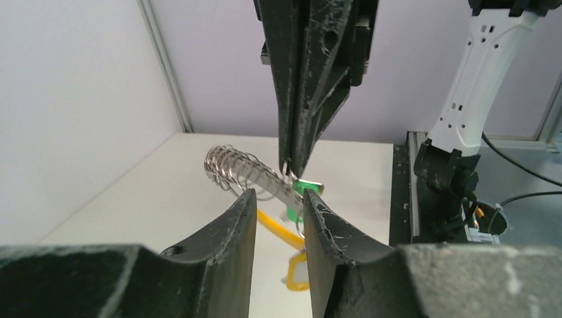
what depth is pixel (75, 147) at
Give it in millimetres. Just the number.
663
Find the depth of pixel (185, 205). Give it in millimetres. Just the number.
647
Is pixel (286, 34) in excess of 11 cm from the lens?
Yes
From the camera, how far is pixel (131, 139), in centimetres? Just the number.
80.8
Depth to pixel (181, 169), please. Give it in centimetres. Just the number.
77.5
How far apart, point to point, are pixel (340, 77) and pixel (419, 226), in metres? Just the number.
0.419
